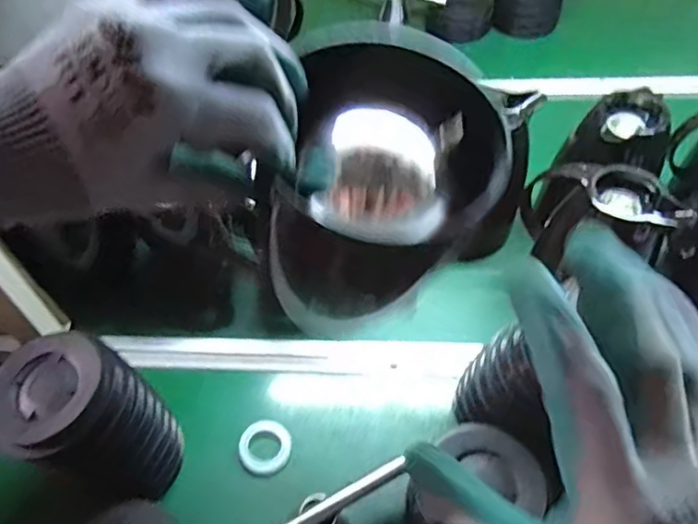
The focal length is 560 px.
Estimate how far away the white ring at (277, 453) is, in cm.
63.4
